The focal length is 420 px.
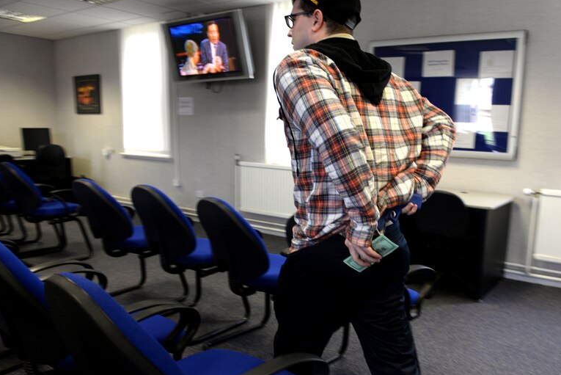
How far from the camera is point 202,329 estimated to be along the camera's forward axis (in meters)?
2.42

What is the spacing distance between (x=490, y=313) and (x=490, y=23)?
2149 mm

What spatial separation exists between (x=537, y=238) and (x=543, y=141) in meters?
0.73

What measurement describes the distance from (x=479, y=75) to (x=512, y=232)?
4.12ft

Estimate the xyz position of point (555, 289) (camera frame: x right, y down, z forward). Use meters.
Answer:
(2.06, 0.76, 3.16)

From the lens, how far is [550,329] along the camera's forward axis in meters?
2.52

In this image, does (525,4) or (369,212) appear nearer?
(369,212)

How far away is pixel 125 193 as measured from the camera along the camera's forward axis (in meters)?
6.11

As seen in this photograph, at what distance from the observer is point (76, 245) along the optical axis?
4.18m

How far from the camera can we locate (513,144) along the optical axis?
3.21 m

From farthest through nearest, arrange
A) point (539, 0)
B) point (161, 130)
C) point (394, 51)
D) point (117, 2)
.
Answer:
point (161, 130), point (117, 2), point (394, 51), point (539, 0)

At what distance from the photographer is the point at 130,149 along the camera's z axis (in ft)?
19.5

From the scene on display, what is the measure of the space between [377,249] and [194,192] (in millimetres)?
4490

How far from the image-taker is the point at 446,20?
11.2ft

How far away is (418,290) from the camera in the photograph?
10.2 ft

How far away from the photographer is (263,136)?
4.63 meters

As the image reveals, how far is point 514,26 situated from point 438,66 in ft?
1.93

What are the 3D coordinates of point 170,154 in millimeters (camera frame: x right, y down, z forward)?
(-1431, -429, 5488)

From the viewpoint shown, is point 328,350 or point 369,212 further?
point 328,350

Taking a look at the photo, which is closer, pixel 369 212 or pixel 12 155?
pixel 369 212

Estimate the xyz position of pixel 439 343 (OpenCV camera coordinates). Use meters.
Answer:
(0.88, 0.86, 2.32)

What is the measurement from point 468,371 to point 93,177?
5970 millimetres

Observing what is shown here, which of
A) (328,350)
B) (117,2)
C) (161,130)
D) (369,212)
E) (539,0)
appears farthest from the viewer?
(161,130)
